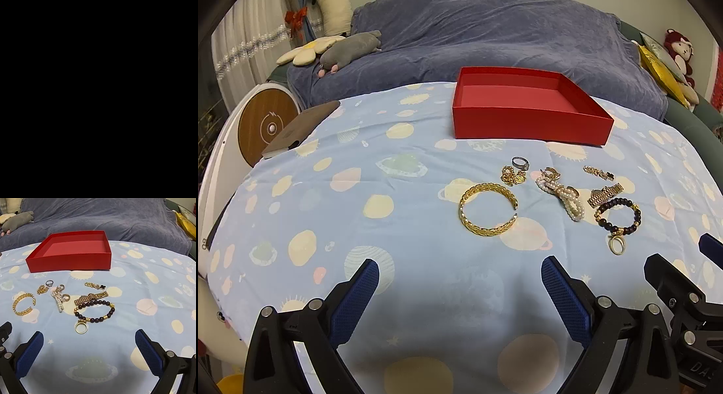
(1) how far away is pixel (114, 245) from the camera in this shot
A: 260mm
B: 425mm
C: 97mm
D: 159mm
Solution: B
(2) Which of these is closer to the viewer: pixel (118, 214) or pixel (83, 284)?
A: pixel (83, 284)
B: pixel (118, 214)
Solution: A
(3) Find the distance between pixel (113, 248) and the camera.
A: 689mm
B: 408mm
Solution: B
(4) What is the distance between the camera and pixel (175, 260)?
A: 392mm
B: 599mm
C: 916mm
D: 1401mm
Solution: A
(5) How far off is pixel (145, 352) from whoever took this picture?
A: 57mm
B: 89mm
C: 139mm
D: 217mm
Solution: B
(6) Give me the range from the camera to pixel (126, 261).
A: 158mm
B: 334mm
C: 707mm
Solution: B
